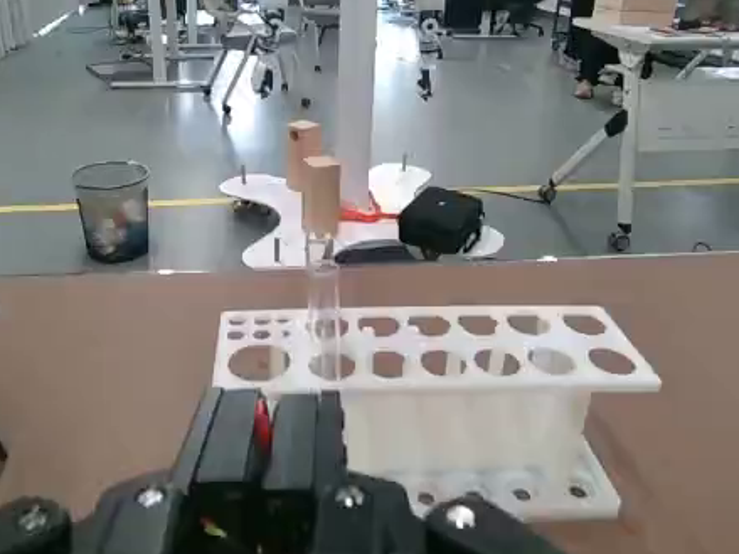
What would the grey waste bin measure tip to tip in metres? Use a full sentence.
The longest side of the grey waste bin is approximately 0.35 m.
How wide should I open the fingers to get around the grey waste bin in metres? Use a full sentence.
The true width of the grey waste bin is 0.22 m.
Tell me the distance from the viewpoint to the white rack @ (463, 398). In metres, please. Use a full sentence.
The white rack @ (463, 398) is at a depth of 0.33 m.
